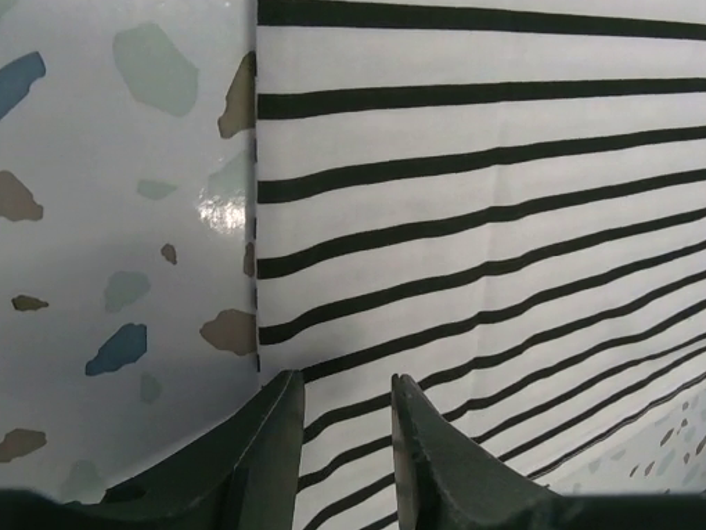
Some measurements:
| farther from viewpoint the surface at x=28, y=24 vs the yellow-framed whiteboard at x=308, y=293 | Not in this picture |
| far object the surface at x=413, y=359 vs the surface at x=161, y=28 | The surface at x=413, y=359 |
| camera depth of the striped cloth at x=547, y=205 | 18.7 cm |
